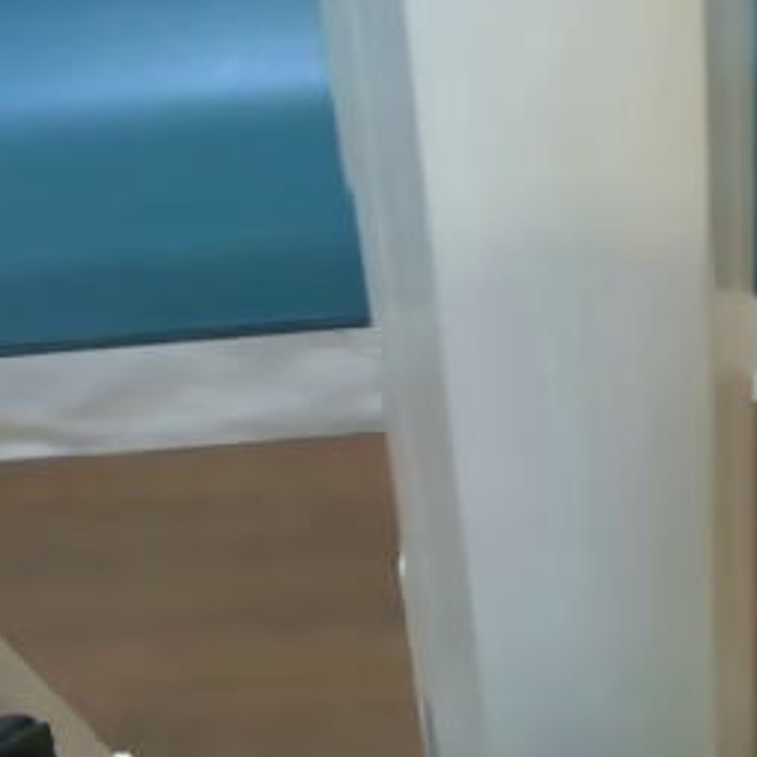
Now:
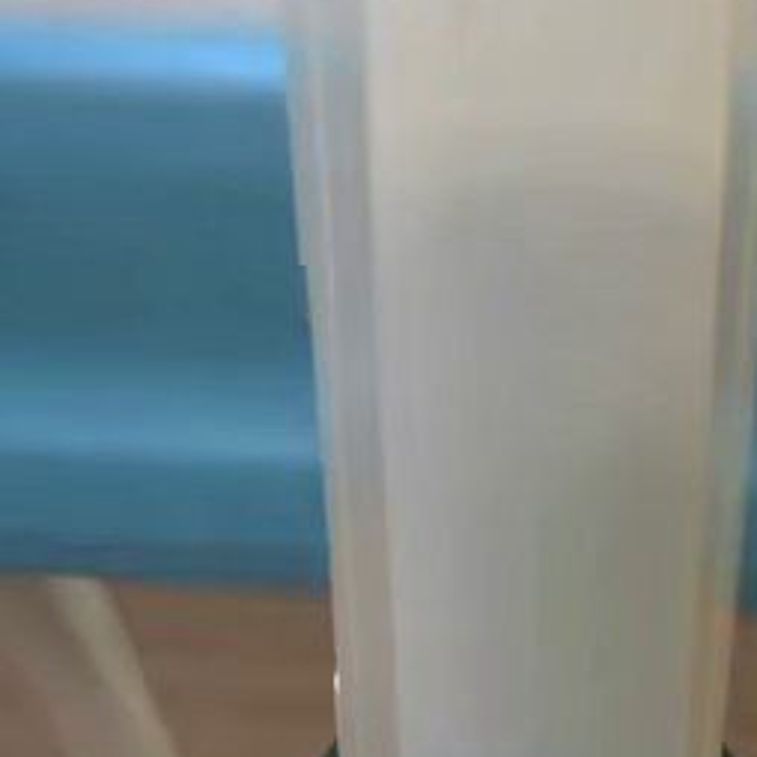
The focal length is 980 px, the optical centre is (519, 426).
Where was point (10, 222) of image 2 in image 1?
out of view
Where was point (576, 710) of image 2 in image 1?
moved
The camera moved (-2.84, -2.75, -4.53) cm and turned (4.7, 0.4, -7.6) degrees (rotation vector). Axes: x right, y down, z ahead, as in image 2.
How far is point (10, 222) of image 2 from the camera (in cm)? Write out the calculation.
Same point in image 1: out of view, so can't triangulate
Depth by eye ≈ 11.8 cm
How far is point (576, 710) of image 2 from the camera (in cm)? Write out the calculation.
Same point in image 1: it moved, so can't triangulate
Depth by eye ≈ 5.5 cm
